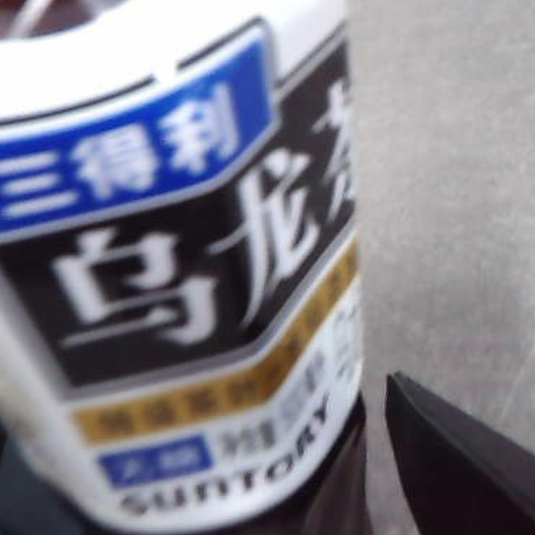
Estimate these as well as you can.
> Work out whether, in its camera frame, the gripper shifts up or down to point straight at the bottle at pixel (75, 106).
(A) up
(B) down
A
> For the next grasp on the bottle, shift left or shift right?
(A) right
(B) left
B
